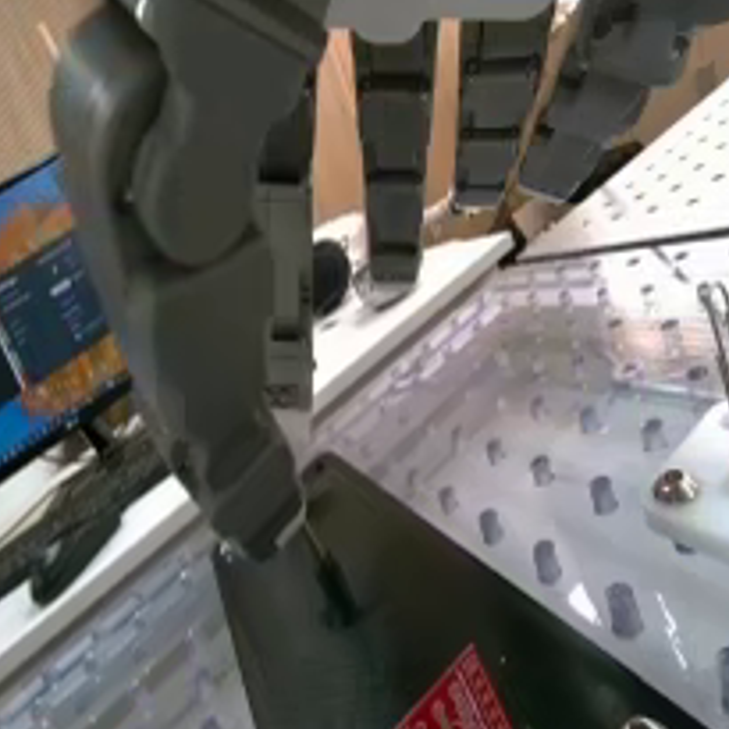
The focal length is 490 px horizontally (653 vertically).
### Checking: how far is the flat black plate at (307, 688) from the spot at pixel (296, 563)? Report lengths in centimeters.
5.1 cm

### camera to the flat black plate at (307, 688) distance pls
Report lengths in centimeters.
13.0 cm

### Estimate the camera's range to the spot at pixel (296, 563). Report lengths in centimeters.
17.9 cm

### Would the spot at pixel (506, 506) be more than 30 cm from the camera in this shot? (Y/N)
N

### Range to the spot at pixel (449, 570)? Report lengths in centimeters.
13.7 cm

